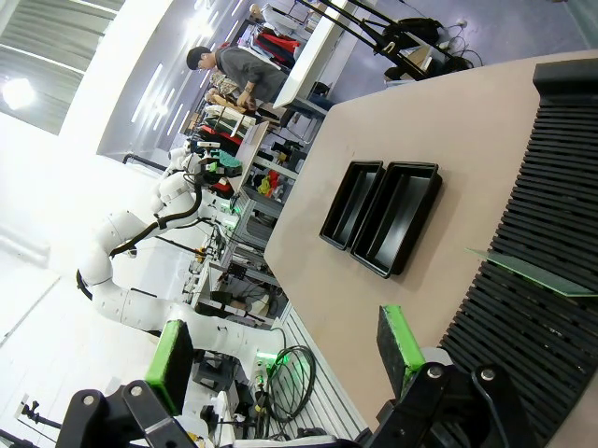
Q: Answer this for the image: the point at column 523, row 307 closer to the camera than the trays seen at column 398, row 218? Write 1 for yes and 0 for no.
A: 1
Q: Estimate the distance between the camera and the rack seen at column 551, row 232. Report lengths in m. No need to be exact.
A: 0.3m.
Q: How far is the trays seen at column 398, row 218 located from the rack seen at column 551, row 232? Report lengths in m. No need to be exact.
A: 0.3m.
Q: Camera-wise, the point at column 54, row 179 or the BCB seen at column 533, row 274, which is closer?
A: The BCB seen at column 533, row 274.
